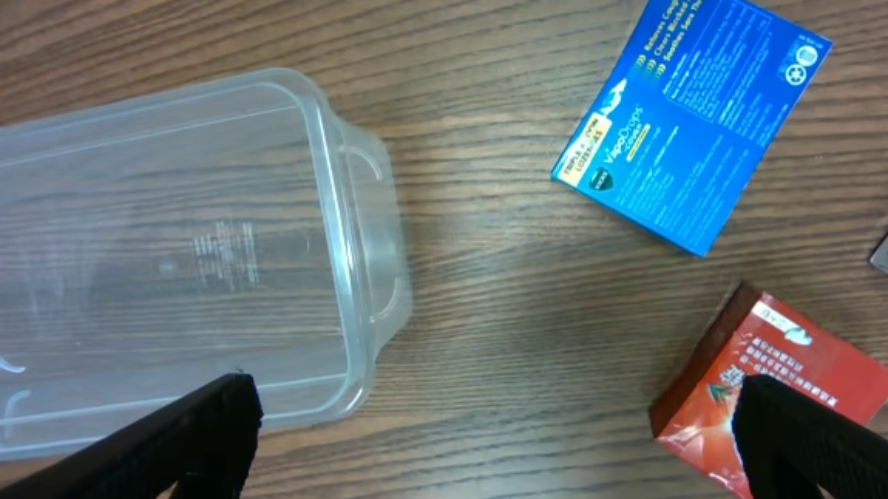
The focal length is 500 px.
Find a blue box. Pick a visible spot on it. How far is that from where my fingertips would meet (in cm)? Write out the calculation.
Where the fingertips would meet: at (488, 402), depth ≈ 9.5 cm
Blue box: at (718, 64), depth ≈ 22.7 cm
Forward = object depth − fingertip depth = 22.7 − 9.5 = 13.2 cm
Right of the fingertips ≈ 10.4 cm
Down from the fingertips ≈ -10.5 cm
Distance = √(forward² + right² + down²) = √(13.2² + 10.4² + (-10.5)²) = 19.8 cm
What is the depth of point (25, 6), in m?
0.314
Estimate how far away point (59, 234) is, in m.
0.316
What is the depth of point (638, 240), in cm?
26.3
